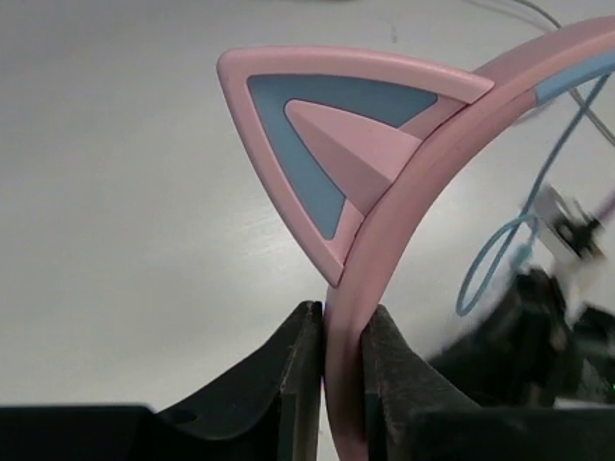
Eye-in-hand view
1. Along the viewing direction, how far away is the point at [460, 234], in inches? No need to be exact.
About 20 in
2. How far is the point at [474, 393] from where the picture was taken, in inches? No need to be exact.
About 14 in
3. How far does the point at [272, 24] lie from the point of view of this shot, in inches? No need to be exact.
About 21 in
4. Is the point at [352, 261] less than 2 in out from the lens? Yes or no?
No
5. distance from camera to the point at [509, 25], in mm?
About 573 mm
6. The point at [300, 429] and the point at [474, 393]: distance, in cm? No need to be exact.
About 30 cm
